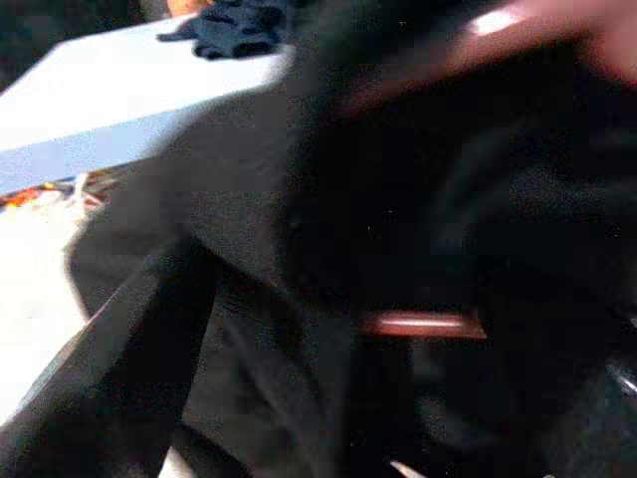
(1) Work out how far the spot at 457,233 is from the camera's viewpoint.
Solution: ~4 in.
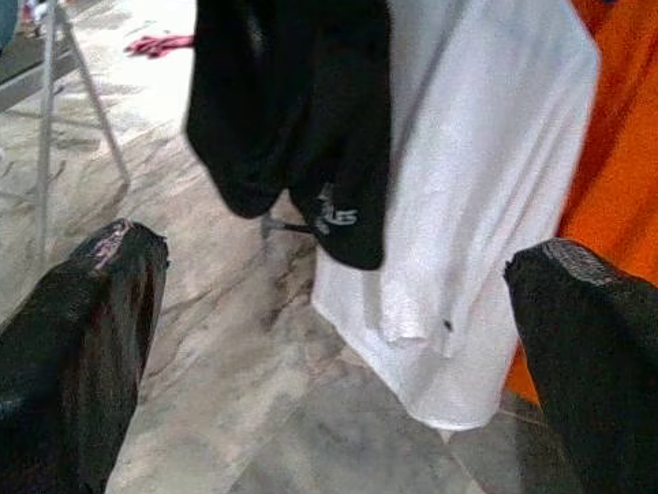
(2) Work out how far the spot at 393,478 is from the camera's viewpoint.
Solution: ~35 in.
